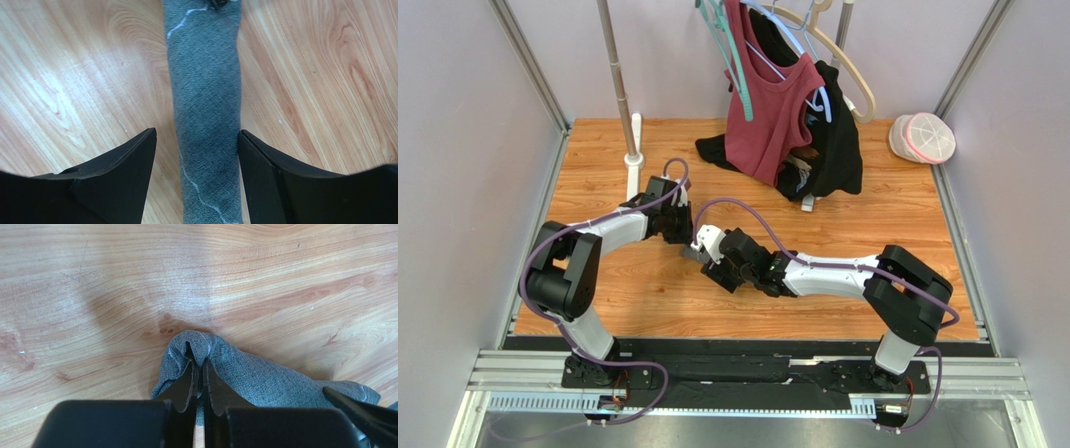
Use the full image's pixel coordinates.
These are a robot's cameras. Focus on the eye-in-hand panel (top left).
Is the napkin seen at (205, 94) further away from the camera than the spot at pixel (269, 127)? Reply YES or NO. NO
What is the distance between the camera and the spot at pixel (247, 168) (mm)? 118 mm from the camera.
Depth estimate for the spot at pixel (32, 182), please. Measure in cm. Around 4.4 cm.
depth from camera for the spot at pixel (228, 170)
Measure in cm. It's 14.8 cm away.
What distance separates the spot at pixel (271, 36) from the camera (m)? About 0.199 m from the camera.
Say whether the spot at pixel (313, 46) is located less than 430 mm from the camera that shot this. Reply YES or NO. YES
